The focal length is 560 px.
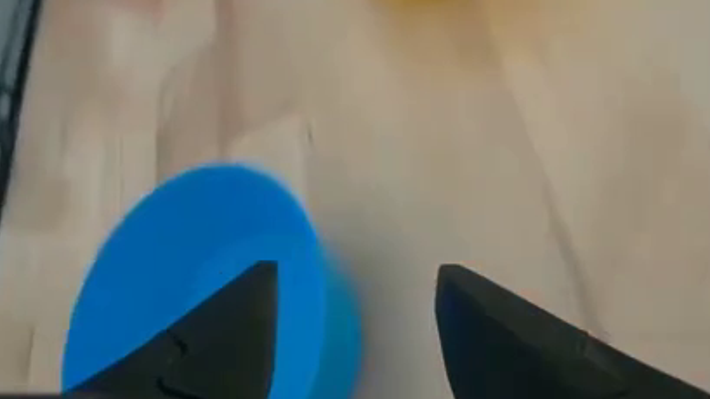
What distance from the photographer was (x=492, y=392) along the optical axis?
83mm

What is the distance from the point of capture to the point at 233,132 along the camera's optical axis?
11.05 inches

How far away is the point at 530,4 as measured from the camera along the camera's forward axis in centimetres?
22.3

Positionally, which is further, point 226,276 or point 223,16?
point 223,16

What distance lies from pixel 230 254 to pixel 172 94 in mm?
129

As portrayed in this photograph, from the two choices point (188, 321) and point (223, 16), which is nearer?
point (188, 321)

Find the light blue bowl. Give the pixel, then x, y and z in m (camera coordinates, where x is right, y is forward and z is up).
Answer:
(172, 257), at (-0.077, 0.232, -0.024)

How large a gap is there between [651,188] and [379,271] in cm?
9.4

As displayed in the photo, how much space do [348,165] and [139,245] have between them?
0.092 metres

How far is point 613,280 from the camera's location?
0.174 metres

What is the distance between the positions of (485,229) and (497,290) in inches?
4.23

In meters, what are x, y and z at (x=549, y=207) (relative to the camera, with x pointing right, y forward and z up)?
(0.064, 0.191, -0.003)

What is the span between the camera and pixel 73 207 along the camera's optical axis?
0.327 meters

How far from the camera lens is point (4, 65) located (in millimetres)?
443

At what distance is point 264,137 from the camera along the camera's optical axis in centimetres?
26.8

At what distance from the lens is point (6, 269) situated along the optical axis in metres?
0.339

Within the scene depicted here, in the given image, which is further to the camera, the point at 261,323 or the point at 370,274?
the point at 370,274

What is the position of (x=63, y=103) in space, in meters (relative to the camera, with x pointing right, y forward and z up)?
(-0.205, 0.379, 0.068)
